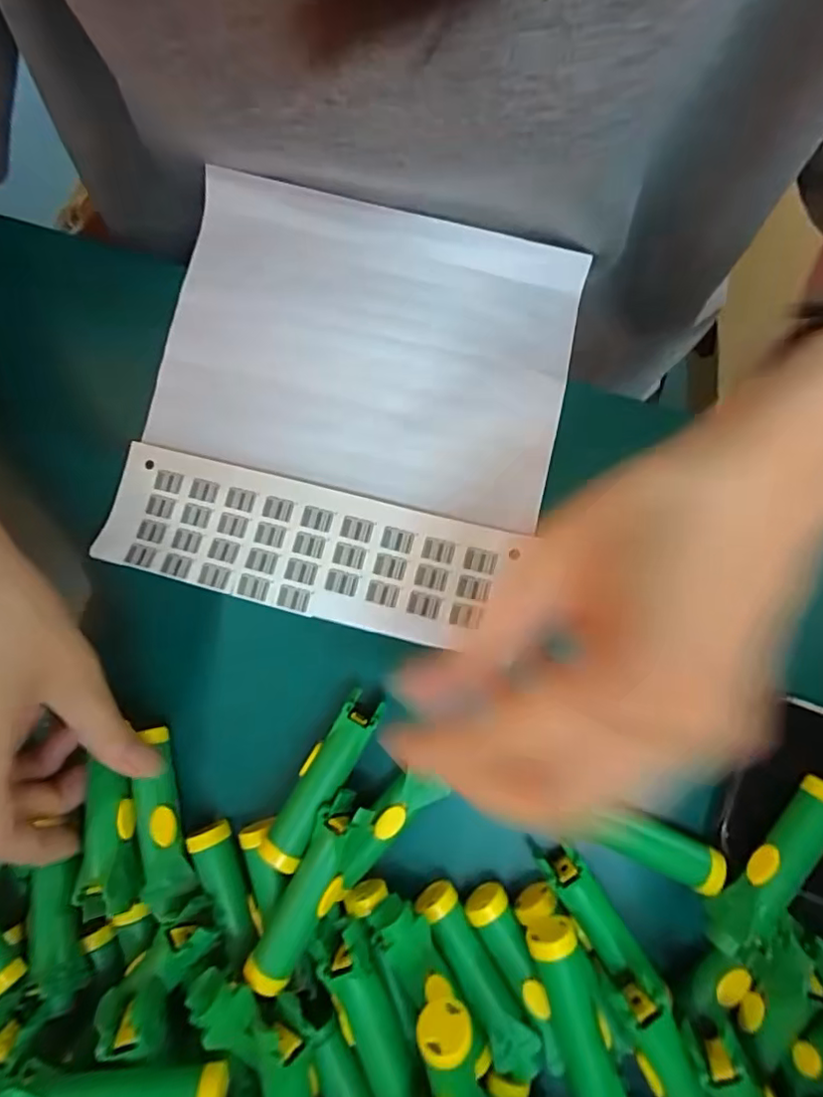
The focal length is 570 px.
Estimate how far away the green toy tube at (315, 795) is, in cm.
25.8
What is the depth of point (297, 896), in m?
0.234
